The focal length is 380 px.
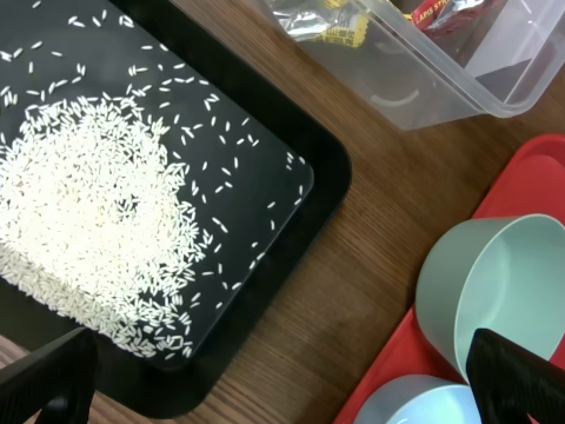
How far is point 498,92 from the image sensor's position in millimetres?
208

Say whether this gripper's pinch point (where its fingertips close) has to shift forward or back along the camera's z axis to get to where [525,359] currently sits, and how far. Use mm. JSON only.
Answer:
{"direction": "back", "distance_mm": 21}

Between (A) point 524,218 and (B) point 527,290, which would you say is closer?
(A) point 524,218

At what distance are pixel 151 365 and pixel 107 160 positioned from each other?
0.129 meters

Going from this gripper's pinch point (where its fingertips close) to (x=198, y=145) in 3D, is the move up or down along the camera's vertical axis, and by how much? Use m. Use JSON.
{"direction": "up", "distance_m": 0.076}

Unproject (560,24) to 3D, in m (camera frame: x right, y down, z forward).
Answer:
(0.153, -0.103, 0.206)

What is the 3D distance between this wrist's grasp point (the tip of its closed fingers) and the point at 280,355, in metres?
0.177

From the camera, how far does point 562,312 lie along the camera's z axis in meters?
0.269

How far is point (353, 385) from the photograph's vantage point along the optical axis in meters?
0.274

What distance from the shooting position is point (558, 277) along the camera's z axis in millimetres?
269

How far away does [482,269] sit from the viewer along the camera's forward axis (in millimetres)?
290

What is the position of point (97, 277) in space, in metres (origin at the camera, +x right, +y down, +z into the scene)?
(-0.111, 0.039, 0.228)

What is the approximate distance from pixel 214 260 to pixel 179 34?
0.450 ft

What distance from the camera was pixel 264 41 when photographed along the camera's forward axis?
0.841 feet

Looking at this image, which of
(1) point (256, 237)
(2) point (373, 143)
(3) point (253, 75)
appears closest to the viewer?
(3) point (253, 75)

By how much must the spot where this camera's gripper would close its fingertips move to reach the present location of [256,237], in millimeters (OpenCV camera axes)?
(-17, -17, 158)

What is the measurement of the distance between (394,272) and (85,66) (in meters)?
0.245

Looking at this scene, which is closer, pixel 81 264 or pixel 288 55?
pixel 81 264

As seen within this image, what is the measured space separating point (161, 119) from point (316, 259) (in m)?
0.136

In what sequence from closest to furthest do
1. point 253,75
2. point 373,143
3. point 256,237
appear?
point 253,75
point 256,237
point 373,143

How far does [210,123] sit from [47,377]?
191 mm

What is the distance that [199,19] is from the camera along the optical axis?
9.67 inches

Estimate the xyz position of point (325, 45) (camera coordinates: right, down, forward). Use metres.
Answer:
(0.027, -0.104, 0.239)

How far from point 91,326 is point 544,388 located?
0.231 m

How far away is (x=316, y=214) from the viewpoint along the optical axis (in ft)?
0.778

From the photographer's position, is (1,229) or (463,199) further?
(463,199)

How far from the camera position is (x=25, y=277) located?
219 mm
